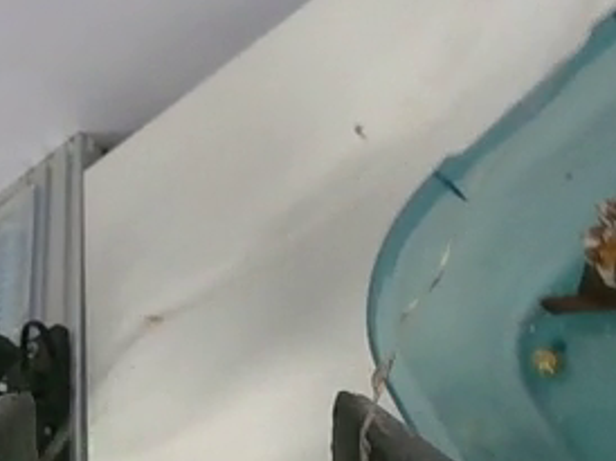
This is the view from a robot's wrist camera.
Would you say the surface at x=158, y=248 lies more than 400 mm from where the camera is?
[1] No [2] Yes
2

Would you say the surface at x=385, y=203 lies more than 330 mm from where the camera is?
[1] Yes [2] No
1

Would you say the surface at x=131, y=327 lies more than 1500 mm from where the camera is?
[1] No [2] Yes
1

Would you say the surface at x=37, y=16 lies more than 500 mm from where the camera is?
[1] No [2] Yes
2

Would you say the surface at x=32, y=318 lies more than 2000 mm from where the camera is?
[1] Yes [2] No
2

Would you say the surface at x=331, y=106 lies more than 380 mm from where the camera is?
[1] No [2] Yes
2

